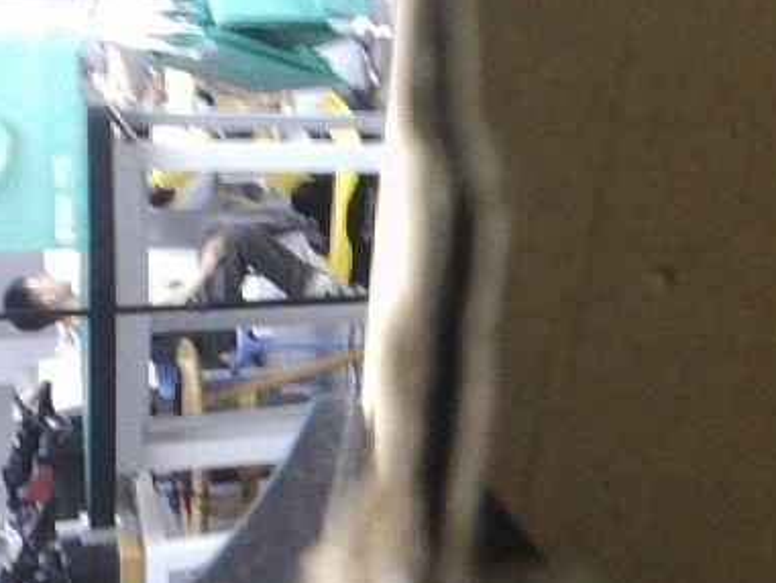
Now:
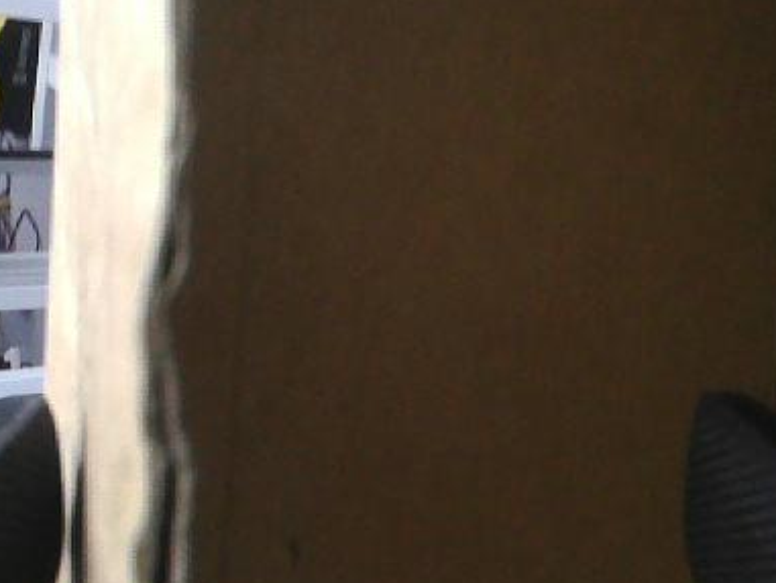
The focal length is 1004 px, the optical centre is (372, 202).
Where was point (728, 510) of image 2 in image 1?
on the gripper
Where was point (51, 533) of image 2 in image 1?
on the gripper
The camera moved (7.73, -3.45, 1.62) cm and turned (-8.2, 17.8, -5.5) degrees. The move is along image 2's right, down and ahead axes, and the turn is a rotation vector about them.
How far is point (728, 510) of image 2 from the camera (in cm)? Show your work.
Match in image 1: it moves with the camera, so can't triangulate
Depth: about 10.7 cm
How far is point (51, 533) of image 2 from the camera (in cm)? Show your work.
Match in image 1: it moves with the camera, so can't triangulate
Depth: about 11.5 cm
